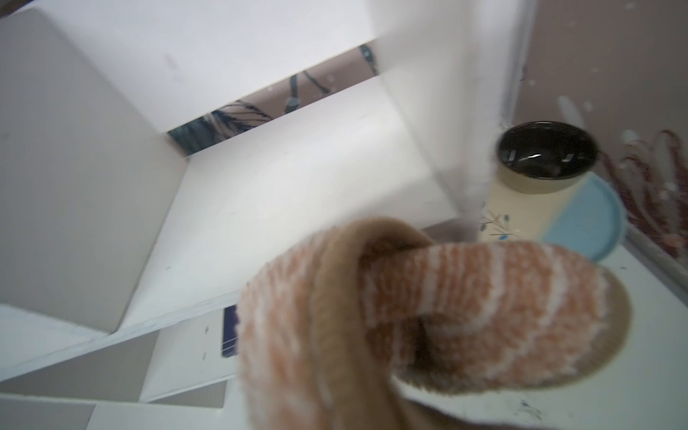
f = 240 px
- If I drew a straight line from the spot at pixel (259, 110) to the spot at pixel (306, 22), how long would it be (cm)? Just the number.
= 36.8
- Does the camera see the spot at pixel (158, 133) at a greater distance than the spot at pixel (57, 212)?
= yes
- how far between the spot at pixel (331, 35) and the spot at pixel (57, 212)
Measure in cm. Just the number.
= 18.6
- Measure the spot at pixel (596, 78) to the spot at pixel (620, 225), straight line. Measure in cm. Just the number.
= 19.1
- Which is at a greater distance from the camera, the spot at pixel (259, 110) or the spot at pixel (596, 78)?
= spot at pixel (259, 110)
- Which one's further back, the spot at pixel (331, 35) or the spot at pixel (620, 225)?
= spot at pixel (620, 225)
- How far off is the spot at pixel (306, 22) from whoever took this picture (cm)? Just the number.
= 16.4
